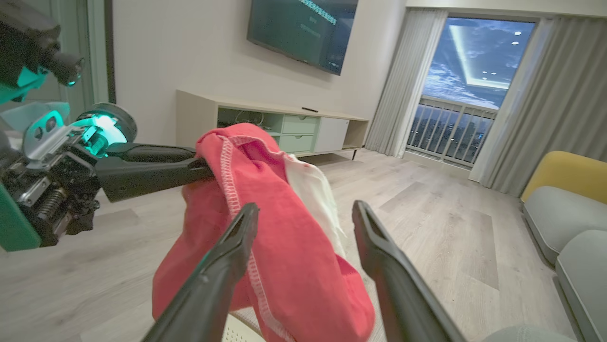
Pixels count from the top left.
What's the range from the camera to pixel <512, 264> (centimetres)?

131 centimetres

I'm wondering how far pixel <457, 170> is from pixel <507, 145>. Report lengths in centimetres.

65 centimetres

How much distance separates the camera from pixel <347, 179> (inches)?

83 inches

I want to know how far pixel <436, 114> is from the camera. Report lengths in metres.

3.60 metres

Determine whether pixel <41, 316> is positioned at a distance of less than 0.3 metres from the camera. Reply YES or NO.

NO

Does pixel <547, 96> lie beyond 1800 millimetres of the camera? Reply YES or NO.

YES

